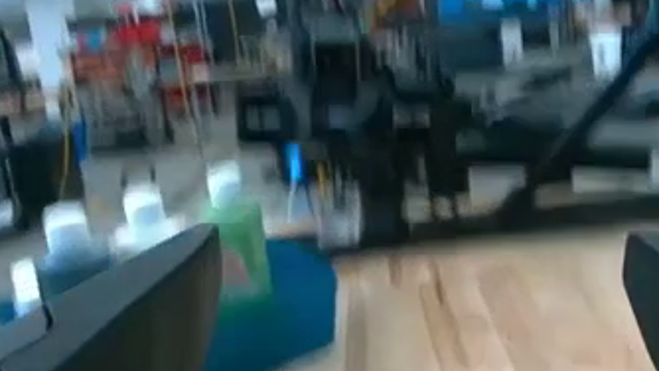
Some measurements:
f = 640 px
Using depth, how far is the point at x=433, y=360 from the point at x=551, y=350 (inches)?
2.9 in

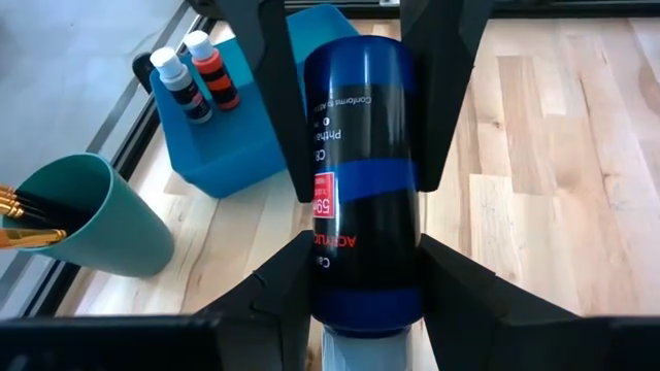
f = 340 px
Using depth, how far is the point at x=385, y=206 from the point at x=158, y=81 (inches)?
16.2 in

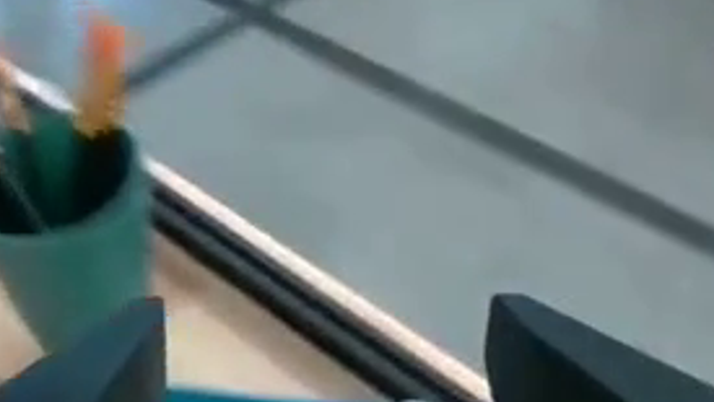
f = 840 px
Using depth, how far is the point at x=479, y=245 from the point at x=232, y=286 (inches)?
46.8 in

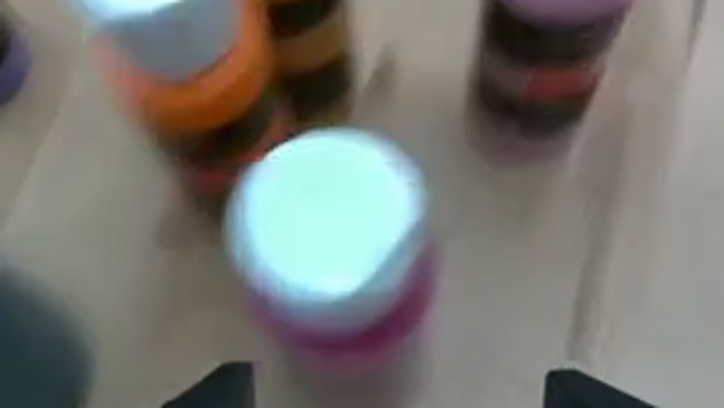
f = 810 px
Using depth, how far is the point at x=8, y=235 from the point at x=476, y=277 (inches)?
5.2 in

